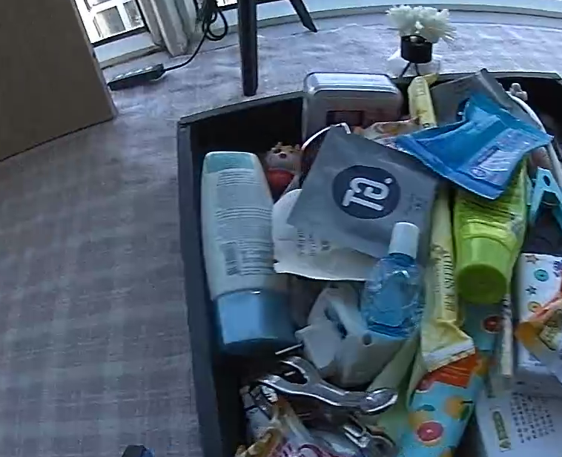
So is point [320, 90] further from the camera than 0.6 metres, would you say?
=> No.
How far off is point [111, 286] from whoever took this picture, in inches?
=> 12.3 inches.
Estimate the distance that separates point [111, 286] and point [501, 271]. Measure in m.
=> 0.254 metres.
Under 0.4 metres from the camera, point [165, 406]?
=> Yes.
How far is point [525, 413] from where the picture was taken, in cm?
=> 18.7 centimetres.
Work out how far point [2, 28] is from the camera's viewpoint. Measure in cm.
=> 35.7 centimetres.
